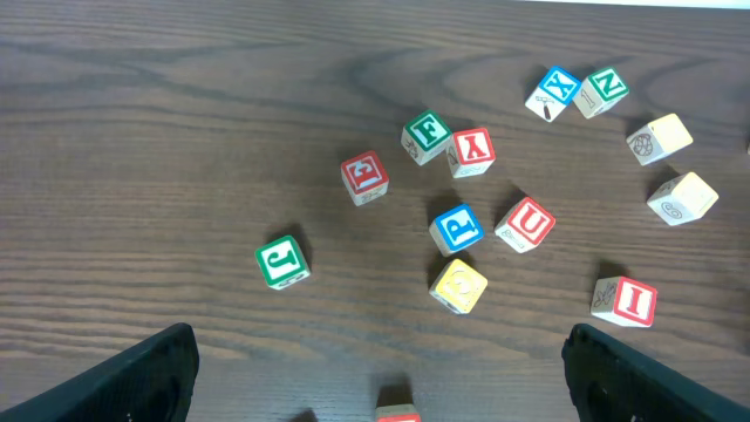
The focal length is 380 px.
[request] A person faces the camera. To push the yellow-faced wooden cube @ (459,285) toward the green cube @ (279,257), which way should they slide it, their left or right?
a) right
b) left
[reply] a)
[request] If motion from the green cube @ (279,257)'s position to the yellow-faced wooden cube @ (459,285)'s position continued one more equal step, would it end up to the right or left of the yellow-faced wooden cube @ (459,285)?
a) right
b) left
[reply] a)
